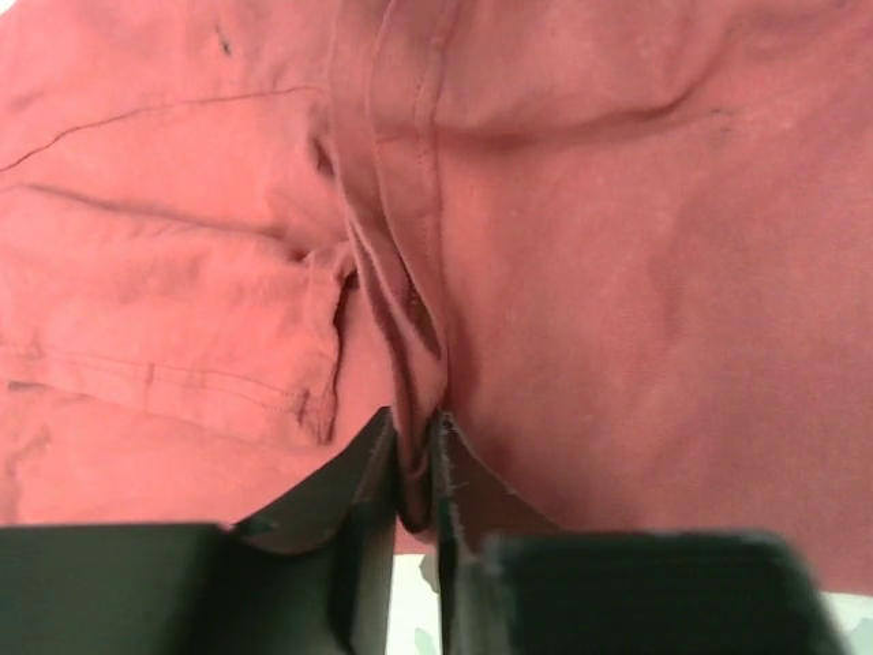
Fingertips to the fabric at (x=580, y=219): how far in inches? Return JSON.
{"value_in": 3.0}
